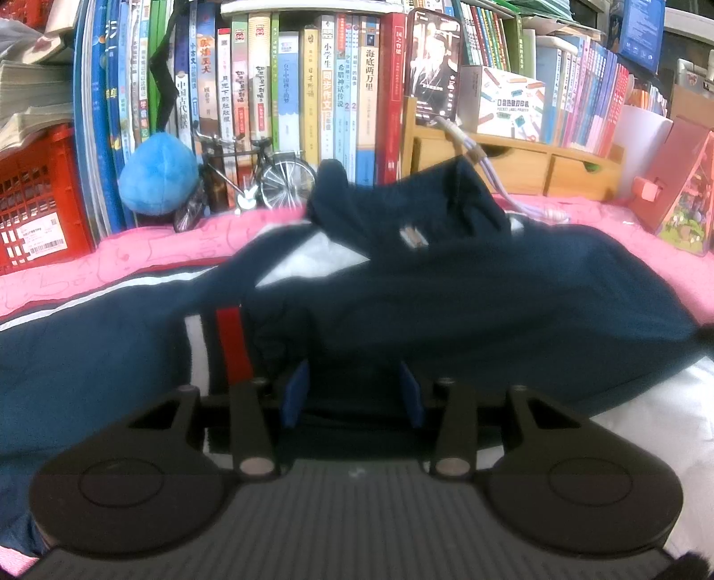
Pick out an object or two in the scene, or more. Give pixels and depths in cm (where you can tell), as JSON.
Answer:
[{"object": "model bicycle", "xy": [267, 179], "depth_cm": 31.8}, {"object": "navy jacket", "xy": [446, 304]}]

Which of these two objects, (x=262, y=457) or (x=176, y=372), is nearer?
(x=262, y=457)

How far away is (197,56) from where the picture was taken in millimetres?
241

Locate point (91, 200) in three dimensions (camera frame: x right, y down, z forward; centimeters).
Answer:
(-26.6, -8.9, 24.5)

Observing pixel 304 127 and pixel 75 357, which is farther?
pixel 304 127

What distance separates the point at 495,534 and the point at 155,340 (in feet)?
0.55

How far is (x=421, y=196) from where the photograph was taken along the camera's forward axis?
1.012 ft

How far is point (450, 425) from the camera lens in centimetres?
7.4

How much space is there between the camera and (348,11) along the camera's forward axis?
0.26 m

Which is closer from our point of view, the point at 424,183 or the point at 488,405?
the point at 488,405

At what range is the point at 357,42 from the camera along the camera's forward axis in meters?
0.29

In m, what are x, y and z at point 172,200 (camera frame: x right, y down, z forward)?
(-0.161, -0.078, 0.252)

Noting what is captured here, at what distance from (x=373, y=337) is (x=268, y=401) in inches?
3.15

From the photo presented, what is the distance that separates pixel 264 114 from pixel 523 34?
0.40 metres

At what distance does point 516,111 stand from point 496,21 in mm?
155

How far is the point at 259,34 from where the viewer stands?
25.5 centimetres

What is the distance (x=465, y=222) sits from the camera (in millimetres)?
282

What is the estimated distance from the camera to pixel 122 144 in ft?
0.78
